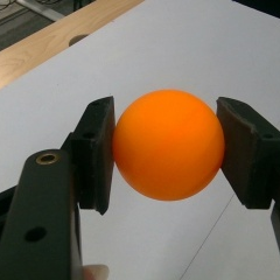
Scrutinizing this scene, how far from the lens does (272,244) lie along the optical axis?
0.217 meters

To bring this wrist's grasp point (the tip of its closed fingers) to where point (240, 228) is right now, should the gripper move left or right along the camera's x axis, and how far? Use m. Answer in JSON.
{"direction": "right", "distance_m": 0.083}

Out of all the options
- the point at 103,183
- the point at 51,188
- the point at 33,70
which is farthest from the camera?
the point at 33,70

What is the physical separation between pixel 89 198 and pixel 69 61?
12.50 inches

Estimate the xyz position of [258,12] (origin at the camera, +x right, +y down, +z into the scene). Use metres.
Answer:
(0.212, -0.229, 0.444)

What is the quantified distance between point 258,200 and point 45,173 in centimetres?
7.0

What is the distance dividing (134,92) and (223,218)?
0.183 meters

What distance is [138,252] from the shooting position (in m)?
0.213

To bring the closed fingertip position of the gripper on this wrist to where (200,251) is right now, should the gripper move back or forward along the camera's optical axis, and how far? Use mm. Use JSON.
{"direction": "forward", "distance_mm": 106}

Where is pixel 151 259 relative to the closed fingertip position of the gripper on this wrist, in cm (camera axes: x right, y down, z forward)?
(0.1, 10.4, 10.3)

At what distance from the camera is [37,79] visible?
34.1 cm

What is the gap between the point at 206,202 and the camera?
23.9cm

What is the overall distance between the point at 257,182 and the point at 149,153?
1.49 inches

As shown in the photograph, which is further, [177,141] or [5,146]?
[5,146]

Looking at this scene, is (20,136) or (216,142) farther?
(20,136)

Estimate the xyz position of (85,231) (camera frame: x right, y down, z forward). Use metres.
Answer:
(-0.048, 0.080, 0.224)

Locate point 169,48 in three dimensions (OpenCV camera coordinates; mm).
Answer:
(45, -139, 381)

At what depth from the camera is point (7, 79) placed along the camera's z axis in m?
0.376

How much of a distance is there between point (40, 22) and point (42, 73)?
5.269ft

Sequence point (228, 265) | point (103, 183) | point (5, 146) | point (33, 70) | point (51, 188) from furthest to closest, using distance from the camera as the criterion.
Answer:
point (33, 70) → point (5, 146) → point (228, 265) → point (103, 183) → point (51, 188)

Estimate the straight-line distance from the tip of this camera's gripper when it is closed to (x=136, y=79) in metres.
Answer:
0.244

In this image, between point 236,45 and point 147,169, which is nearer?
point 147,169

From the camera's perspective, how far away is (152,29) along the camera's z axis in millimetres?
410

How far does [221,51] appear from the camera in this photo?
377 millimetres

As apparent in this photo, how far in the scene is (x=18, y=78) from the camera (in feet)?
1.125

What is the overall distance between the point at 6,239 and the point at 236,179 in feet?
0.247

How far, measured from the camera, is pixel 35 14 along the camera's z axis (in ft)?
5.760
